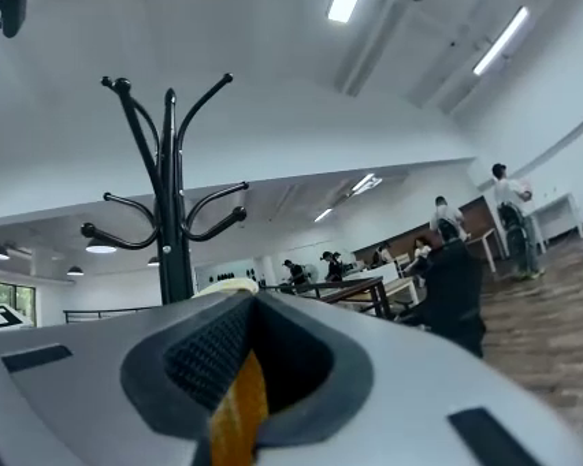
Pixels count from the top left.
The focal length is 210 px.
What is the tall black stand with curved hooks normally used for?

It is normally used for hanging up coats, hats and bags.

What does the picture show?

A tilted wide-angle view of a large white-walled room with a black metal stand, several people and tables, seen past a pale object with a dark opening in the foreground.

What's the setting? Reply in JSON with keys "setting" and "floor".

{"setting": "large indoor room", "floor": "brown, wood-look"}

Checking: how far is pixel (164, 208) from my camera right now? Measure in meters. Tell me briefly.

About 0.3 m.

